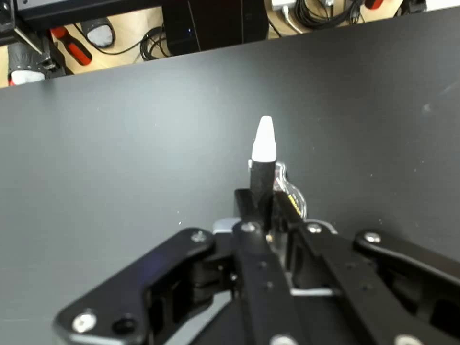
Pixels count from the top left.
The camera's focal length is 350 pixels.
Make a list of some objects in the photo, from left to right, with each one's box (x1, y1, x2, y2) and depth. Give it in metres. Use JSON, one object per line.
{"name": "red and black screwdriver", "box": [51, 26, 92, 66], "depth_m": 0.569}
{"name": "black cable", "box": [73, 23, 168, 61], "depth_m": 1.325}

